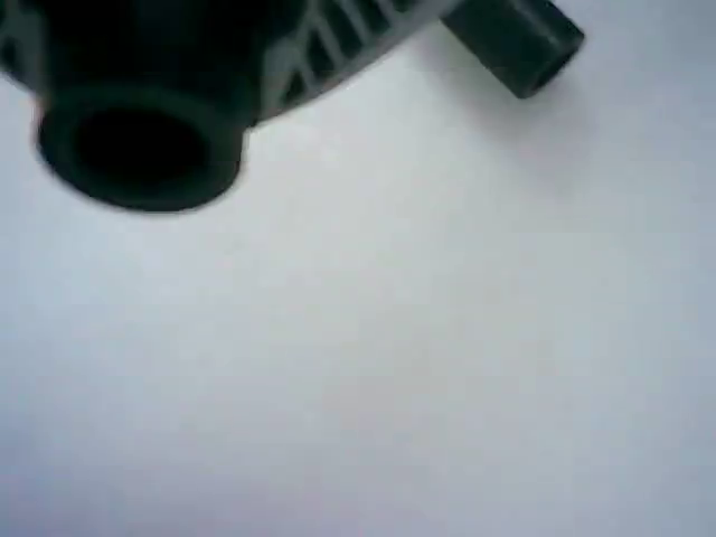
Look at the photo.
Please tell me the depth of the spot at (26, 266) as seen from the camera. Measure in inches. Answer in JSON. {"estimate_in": 9}
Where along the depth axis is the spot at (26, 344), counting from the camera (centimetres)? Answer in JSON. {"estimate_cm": 23}
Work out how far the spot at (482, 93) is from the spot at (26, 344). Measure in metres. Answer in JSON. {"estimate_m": 0.25}
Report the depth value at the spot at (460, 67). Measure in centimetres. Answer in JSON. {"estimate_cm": 26}
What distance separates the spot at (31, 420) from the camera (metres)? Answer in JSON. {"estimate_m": 0.23}
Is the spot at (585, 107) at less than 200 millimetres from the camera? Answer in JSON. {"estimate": false}
